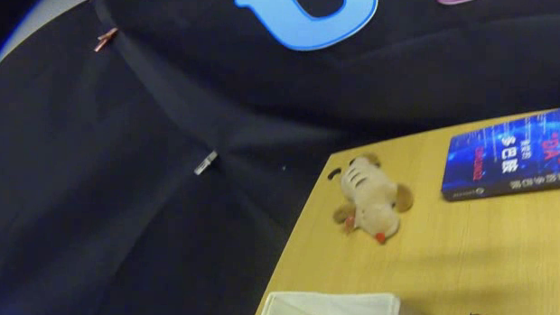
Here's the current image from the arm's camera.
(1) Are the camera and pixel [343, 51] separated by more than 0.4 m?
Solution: yes
